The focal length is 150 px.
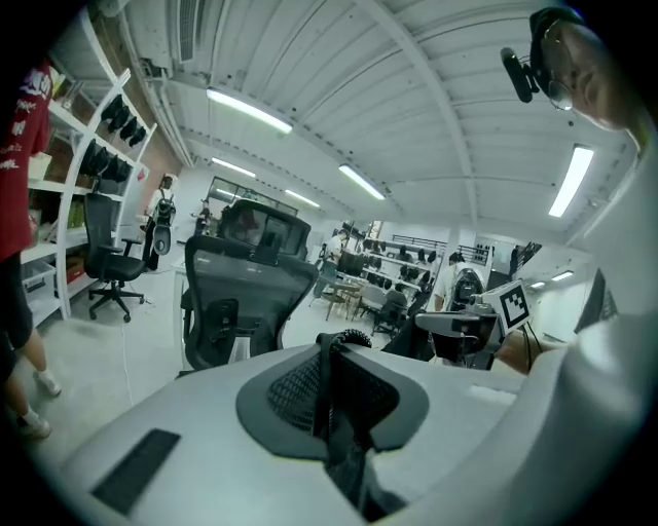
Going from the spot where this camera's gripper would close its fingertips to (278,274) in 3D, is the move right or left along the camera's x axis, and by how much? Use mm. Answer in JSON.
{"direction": "left", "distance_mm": 203}

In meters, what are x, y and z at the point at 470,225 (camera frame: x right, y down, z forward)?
(3.238, -0.926, 2.767)

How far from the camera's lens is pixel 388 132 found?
5.447 feet

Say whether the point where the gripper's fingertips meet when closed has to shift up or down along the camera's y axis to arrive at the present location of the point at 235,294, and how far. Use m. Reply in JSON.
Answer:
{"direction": "down", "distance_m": 0.058}

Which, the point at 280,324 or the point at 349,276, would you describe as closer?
the point at 280,324

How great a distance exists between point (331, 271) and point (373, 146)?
8.251 feet

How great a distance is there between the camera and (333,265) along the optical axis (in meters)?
3.39

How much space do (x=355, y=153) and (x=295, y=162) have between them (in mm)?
1619

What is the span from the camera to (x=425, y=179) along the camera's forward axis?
2341 millimetres

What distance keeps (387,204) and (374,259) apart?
1587mm

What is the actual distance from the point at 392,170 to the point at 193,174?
5594 mm

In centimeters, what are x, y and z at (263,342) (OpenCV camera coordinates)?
(-32.9, 39.2, 71.5)

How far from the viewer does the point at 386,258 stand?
12.304ft

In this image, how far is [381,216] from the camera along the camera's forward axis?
4.89 m

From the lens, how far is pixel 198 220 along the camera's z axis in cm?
382.1

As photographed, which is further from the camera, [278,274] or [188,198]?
[188,198]

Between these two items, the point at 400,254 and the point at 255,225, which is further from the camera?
the point at 400,254

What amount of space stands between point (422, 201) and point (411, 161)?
140.8 cm

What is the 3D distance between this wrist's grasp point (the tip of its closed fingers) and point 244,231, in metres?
0.47

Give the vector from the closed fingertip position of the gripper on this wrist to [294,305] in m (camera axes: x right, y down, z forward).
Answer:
(-0.165, 0.133, 0.597)

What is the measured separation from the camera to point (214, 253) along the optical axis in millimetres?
449

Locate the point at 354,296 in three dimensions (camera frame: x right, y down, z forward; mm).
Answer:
(522, 614, 3076)

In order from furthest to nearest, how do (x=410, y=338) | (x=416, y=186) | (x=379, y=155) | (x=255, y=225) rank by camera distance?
1. (x=416, y=186)
2. (x=379, y=155)
3. (x=255, y=225)
4. (x=410, y=338)

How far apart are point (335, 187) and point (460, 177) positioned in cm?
305.8

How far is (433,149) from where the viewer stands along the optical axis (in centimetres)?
161.7

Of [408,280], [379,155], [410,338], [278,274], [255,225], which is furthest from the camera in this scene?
[408,280]

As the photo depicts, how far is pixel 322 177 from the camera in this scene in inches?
145.72
